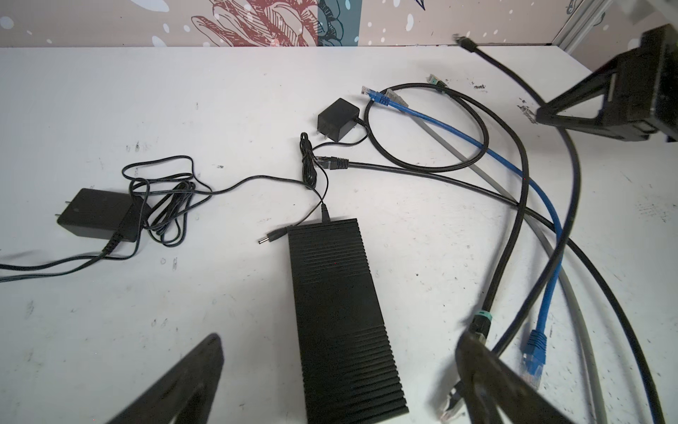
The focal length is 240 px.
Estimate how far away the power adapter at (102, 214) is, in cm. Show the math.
True span ~ 3.9 cm
Edges: (100, 238), (106, 191)
Span in the image = sqrt((106 - 100)**2 + (238 - 191)**2) = 47 px
Distance from the camera = focal length * true span / span in the image = 240 * 3.9 / 47 = 19.9 cm
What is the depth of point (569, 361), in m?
0.208
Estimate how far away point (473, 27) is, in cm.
55.2
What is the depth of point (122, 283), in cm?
19.8
